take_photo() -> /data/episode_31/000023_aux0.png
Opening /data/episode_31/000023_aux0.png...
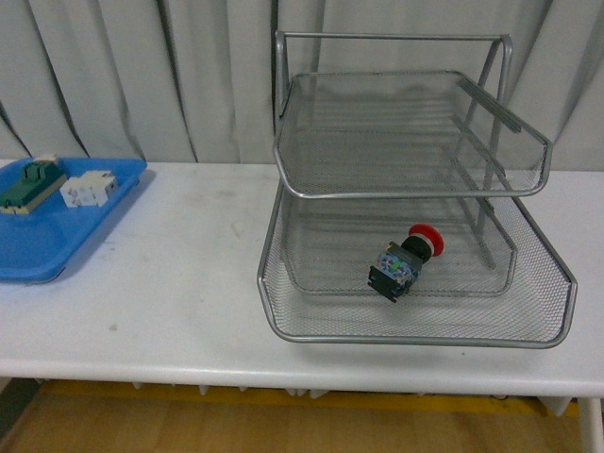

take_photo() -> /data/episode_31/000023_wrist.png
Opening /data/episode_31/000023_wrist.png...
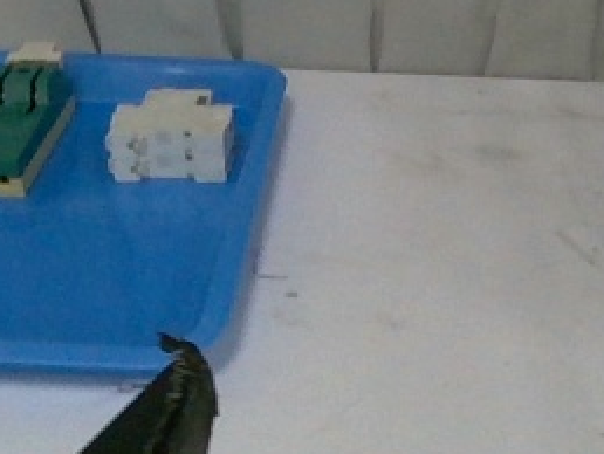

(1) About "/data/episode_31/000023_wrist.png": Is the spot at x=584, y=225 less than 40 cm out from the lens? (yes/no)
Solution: no
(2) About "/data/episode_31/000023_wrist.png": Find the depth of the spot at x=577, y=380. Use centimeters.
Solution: 46.9
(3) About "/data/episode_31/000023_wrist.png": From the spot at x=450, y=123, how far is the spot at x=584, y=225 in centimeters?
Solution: 14.9
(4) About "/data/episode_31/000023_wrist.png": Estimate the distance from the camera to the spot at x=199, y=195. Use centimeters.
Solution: 60.6
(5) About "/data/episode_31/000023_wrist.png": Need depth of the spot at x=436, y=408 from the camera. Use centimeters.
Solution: 45.6
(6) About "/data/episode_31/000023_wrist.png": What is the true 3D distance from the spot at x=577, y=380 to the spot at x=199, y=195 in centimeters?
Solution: 26.4
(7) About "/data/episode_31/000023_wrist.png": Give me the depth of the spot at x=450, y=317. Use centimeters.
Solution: 50.9
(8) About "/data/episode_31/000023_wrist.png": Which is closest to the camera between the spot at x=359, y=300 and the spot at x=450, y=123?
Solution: spot at x=359, y=300
